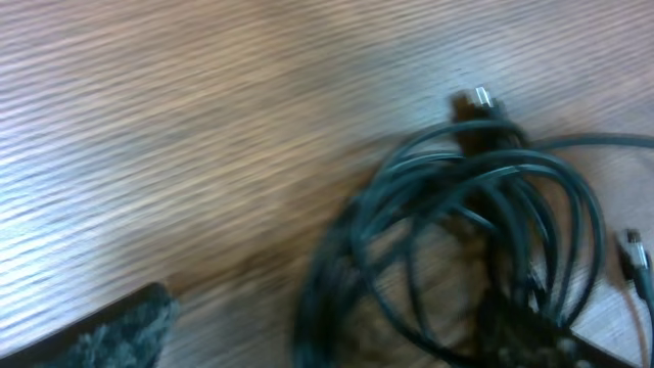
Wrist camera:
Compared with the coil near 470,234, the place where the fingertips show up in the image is lower.
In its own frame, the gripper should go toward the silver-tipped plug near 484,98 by 6 centimeters to the right and 5 centimeters up.
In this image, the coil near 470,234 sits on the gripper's right.
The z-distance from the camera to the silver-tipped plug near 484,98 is 13 centimeters.
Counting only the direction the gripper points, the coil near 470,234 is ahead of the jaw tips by 4 centimeters.
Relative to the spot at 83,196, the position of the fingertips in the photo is lower.
